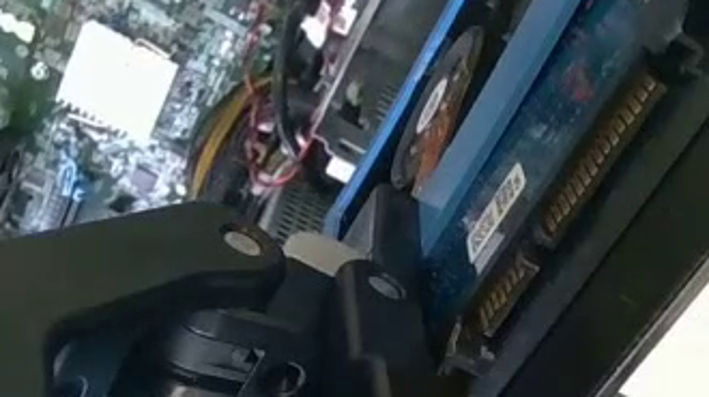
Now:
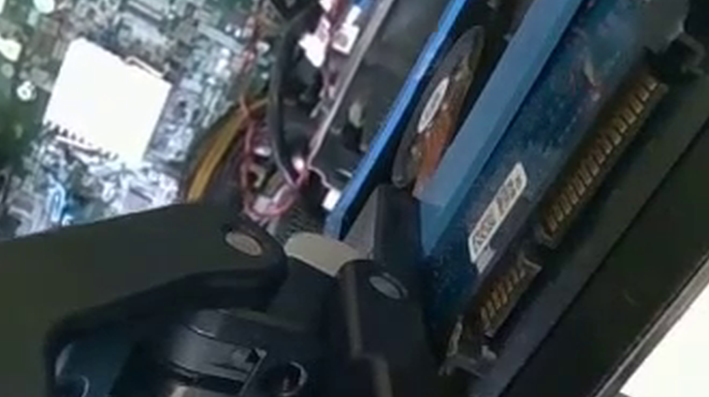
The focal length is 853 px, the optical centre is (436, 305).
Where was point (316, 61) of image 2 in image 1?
[317, 42]
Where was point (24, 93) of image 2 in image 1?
[38, 73]
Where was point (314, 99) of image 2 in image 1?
[315, 77]
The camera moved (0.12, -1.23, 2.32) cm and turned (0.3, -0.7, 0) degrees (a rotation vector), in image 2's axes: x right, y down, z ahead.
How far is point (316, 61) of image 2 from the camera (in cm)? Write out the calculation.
Match in image 1: (317, 42)
Lens distortion: small
Corrected for the turn = (317, 42) rotated by (-0.3, 0.7, 0) degrees = (328, 47)
Parallax in y = 47 - 61 = -14 px
Pixels from centre = 47 - 305 = -258 px
Depth = (focal length · move down - pixels from centre · move ahead) / parallax = (853 · (-1.23) - (-258) · 2.32) / (-14) = (-1049.19 - (-598.56)) / (-14) = -450.63 / (-14) = 32.2 cm
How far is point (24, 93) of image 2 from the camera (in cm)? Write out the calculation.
Match in image 1: (38, 73)
Lens distortion: small
Corrected for the turn = (38, 73) rotated by (-0.3, 0.7, 0) degrees = (51, 79)
Parallax in x = 51 - 24 = 27 px
Pixels from centre = 51 - 436 = -385 px
Depth = (focal length · move right - pixels from centre · move ahead) / parallax = (853 · 0.12 - (-385) · 2.32) / 27 = (102.36 - (-893.2)) / 27 = 995.56 / 27 = 36.9 cm
